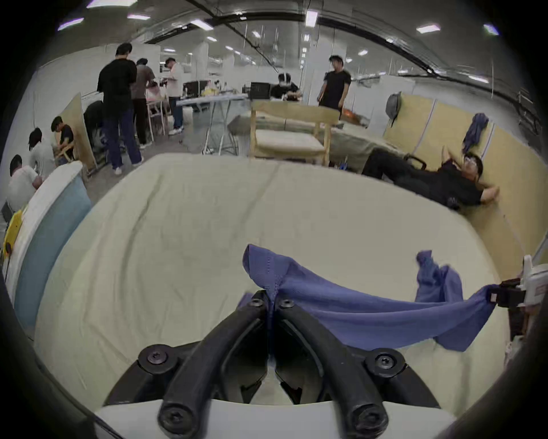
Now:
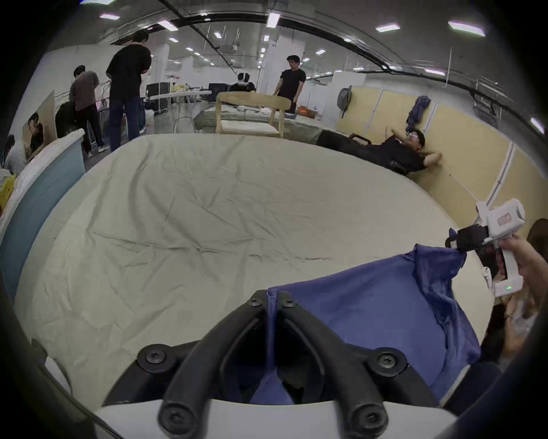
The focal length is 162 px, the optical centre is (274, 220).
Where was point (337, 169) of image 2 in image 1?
[398, 229]
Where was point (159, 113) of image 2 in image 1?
[199, 110]
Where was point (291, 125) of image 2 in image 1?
[338, 136]
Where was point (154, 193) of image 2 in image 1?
[144, 287]
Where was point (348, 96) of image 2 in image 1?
[397, 103]
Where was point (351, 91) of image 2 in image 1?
[401, 98]
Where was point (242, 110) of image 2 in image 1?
[281, 117]
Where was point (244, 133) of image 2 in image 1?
[283, 149]
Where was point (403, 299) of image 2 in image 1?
out of view
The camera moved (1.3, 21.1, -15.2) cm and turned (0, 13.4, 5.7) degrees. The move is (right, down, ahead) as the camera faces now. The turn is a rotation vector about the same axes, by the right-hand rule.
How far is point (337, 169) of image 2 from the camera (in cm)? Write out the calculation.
Match in image 1: (398, 229)
Lens distortion: too large to triangulate
Depth ≈ 63.5 cm
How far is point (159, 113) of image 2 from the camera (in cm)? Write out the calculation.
Match in image 1: (199, 110)
Lens distortion: too large to triangulate
Depth ≈ 409.0 cm
